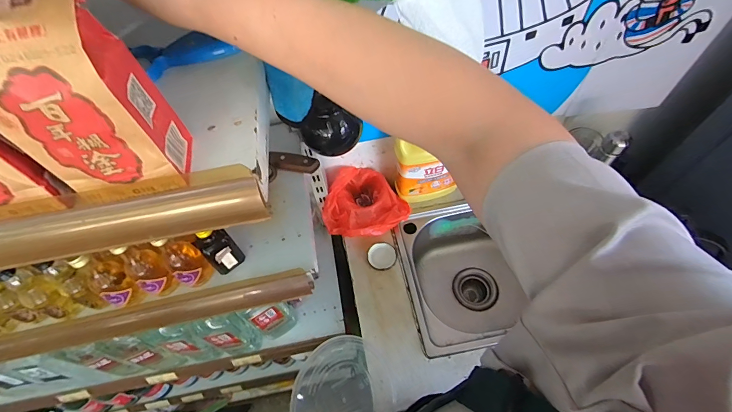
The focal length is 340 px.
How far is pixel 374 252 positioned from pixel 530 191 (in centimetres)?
58.2

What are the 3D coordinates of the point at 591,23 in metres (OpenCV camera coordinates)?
(0.377, -0.305, 0.571)

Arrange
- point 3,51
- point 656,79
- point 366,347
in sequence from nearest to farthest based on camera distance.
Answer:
point 3,51
point 366,347
point 656,79

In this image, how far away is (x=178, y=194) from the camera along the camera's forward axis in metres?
0.241

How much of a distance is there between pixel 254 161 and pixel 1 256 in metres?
0.197

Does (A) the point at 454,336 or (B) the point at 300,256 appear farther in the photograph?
(A) the point at 454,336

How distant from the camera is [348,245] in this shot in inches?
31.65

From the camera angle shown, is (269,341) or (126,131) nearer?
(126,131)

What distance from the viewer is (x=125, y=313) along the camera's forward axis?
40.7cm

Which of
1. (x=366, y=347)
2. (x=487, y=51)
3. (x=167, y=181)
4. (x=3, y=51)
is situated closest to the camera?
(x=3, y=51)

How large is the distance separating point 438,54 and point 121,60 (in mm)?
196

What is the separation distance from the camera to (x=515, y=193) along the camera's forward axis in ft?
0.711

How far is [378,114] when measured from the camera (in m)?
0.252

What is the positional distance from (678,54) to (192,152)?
2.817ft

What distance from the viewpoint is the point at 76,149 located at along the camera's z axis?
19.4 centimetres

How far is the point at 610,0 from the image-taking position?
539 millimetres

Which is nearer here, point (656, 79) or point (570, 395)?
point (570, 395)

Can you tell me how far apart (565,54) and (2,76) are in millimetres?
726

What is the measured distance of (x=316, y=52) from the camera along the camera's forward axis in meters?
0.238

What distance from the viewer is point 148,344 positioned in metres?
0.610

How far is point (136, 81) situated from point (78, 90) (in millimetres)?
43

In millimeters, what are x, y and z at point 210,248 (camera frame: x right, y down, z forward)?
(-184, 50, 406)

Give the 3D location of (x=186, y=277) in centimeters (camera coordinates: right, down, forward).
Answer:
(-21.5, 8.6, 41.1)
